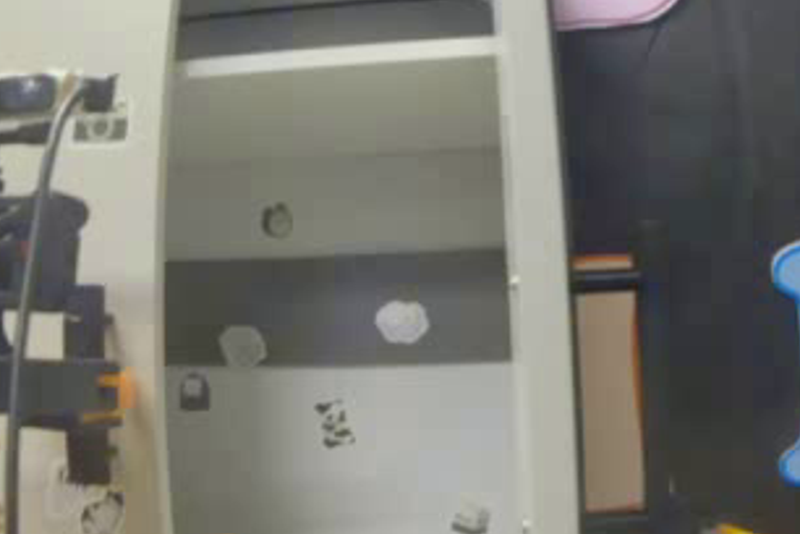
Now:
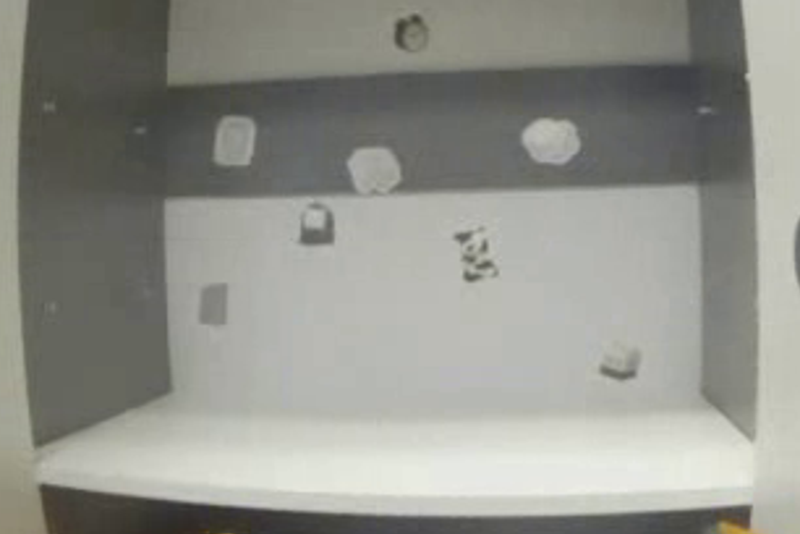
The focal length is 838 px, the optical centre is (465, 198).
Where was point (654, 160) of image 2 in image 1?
[493, 339]
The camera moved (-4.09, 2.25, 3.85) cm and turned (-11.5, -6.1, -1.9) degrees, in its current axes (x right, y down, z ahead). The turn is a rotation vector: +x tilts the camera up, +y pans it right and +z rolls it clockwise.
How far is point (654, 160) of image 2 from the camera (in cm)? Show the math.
Match in image 1: (493, 339)
Lens distortion: too large to triangulate
Depth ≈ 62.6 cm
